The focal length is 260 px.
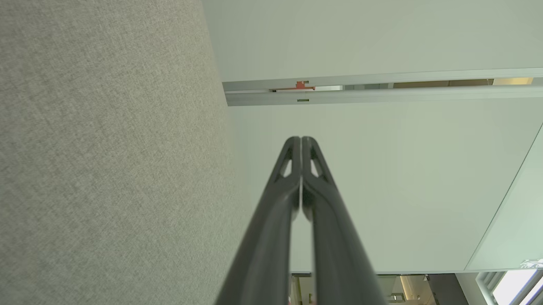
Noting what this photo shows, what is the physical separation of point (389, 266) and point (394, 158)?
666mm

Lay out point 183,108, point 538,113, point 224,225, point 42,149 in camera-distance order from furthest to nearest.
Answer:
point 538,113 → point 224,225 → point 183,108 → point 42,149

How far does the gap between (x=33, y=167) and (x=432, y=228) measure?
1.24m

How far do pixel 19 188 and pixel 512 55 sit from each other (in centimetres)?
94.9

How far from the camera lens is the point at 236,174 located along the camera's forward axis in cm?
46.5

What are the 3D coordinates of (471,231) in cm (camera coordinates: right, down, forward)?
(85.5, 34.4, 102.1)

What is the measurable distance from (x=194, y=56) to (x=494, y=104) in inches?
33.50

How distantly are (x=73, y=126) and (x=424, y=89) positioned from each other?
0.80 metres

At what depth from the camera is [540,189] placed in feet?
3.00

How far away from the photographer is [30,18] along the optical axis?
13.2cm

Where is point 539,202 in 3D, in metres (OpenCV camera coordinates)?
(1.126, 0.218, 0.948)

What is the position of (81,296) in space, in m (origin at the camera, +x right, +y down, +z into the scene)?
(-0.120, 0.091, 0.172)

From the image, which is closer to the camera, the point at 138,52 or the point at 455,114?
the point at 138,52

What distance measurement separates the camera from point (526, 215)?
99.6cm

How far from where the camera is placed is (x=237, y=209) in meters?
0.46

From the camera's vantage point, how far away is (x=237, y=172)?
1.549 ft

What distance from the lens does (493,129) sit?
0.73 metres

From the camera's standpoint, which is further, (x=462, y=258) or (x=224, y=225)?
(x=462, y=258)

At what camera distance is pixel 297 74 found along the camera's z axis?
706 mm

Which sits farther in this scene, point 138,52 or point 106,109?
point 138,52

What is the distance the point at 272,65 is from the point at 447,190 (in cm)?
78.9

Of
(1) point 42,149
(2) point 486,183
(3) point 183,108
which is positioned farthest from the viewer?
(2) point 486,183

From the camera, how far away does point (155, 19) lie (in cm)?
23.4
